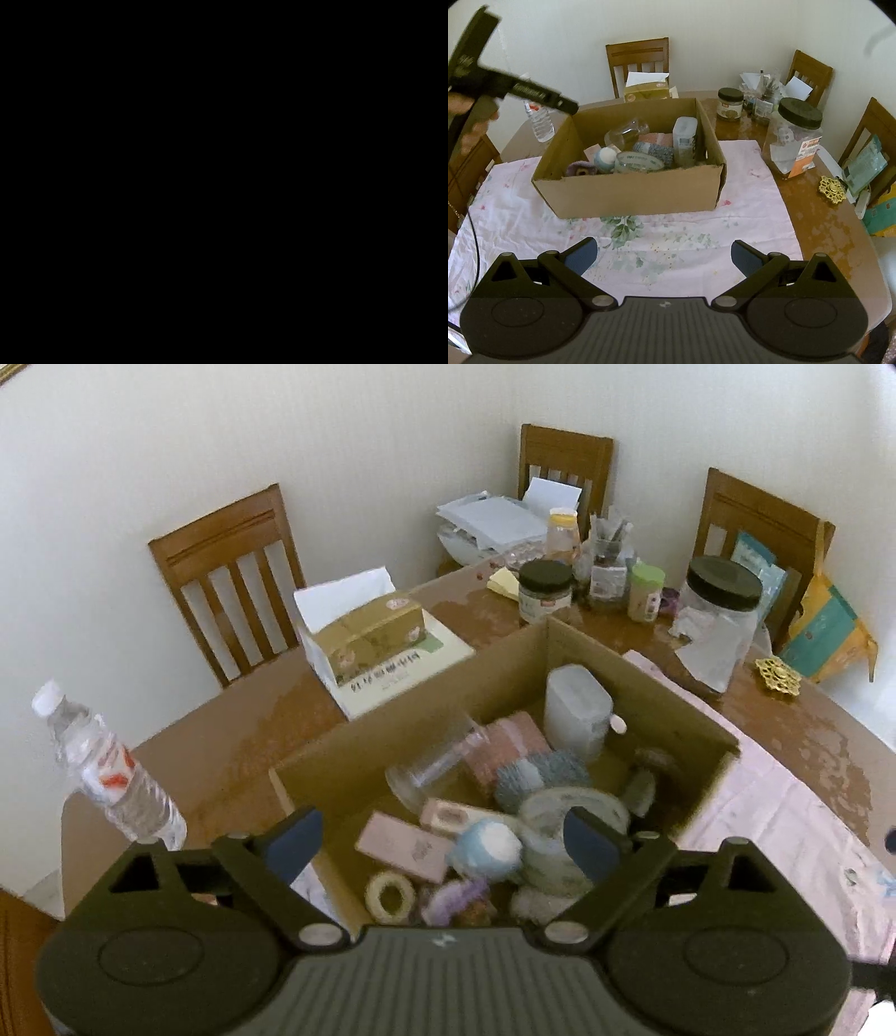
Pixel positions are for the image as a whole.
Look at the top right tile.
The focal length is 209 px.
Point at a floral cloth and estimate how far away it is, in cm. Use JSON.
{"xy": [686, 235], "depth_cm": 32.0}
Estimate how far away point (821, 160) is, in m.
0.416
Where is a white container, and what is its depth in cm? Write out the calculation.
Position in the image: (685, 140)
Opposite edges: (672, 140), (694, 142)
Apparent size = sqrt((694 - 672)^2 + (142 - 140)^2) = 22 px
Real size ≈ 4.0 cm
Depth = focal length * real size / apparent size = 209 * 4.0 / 22 = 38.0 cm
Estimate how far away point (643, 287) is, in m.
0.270
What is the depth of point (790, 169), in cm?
36.1
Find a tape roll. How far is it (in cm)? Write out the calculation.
Position in the image: (638, 164)
Opposite edges: (614, 162), (663, 162)
Apparent size = 663 - 614 = 49 px
Real size ≈ 8.2 cm
Depth = focal length * real size / apparent size = 209 * 8.2 / 49 = 35.0 cm
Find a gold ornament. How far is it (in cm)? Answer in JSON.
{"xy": [832, 189], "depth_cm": 33.7}
